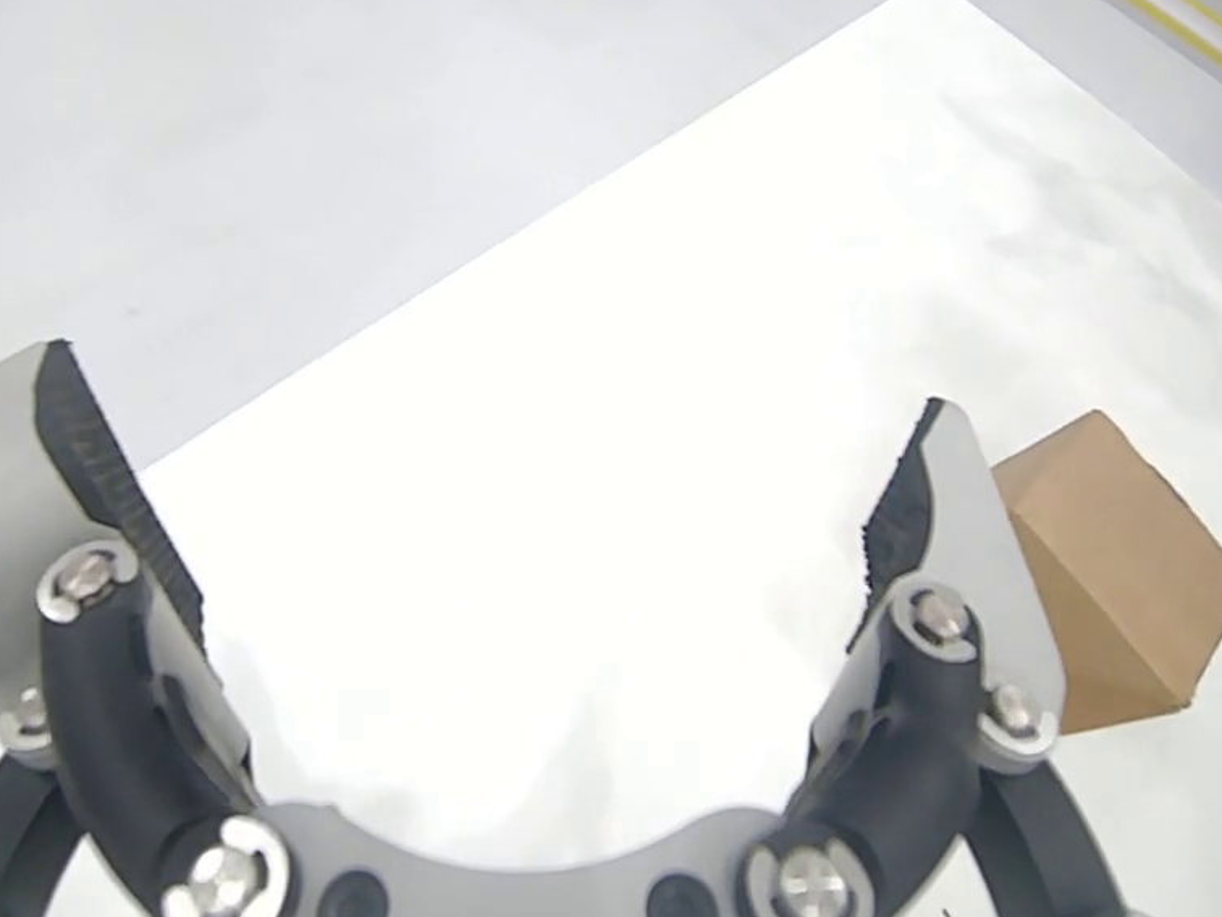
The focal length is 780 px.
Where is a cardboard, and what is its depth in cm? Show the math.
Location: (1141, 592)
Opposite edges: (1091, 412), (1170, 711)
Apparent span = √((1170 − 1091)² + (711 − 412)²) = 309 px
Actual span ≈ 10.7 cm
Depth = focal length × actual span ÷ apparent span = 780 × 10.7 ÷ 309 = 27.0 cm
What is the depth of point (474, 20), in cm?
148.3
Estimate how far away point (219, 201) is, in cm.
110.2
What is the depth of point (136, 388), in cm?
92.2
